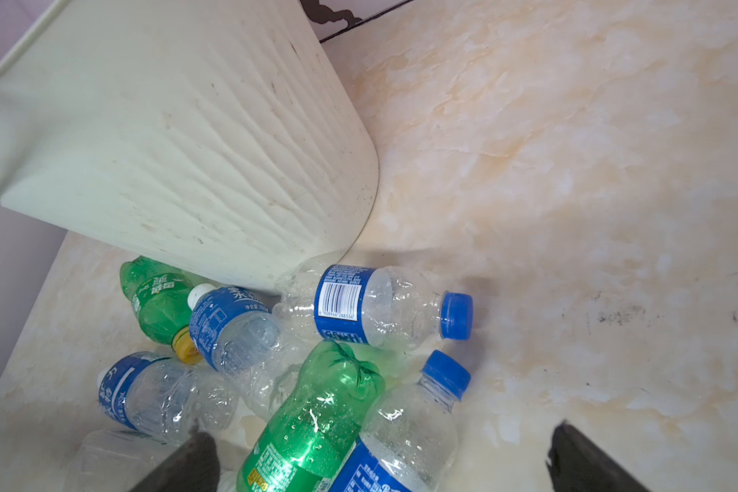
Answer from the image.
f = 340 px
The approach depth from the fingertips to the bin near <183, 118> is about 13.1 cm.
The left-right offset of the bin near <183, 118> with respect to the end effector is 10.2 cm left.
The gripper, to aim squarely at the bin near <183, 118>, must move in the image up.
